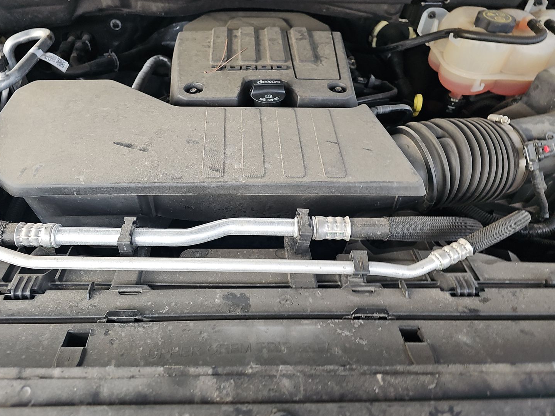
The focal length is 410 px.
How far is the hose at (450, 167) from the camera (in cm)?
58.3
